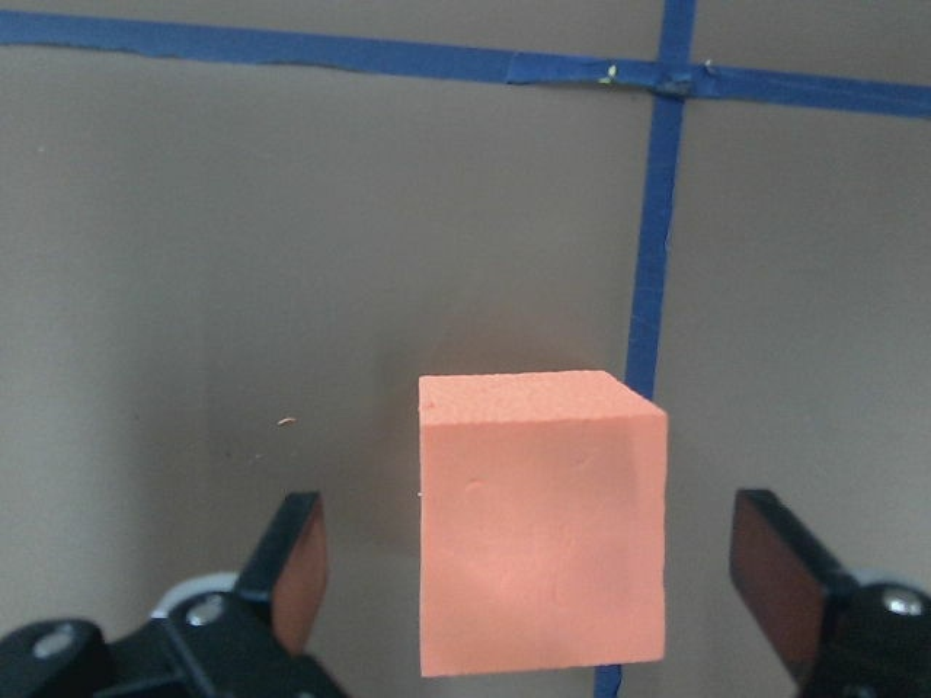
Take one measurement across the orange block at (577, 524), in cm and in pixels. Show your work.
True span ≈ 5.7 cm
Edges: (421, 524), (664, 524)
Span in pixels = 664 - 421 = 243 px
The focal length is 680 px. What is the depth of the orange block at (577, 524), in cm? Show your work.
Depth = focal length × true span / span in pixels = 680 × 5.7 / 243 = 16.0 cm
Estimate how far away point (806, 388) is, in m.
0.223
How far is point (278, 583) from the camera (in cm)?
11.3
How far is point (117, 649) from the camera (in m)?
0.101
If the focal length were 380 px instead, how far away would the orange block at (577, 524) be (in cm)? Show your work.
Depth = focal length × true span / span in pixels = 380 × 5.7 / 243 = 8.9 cm
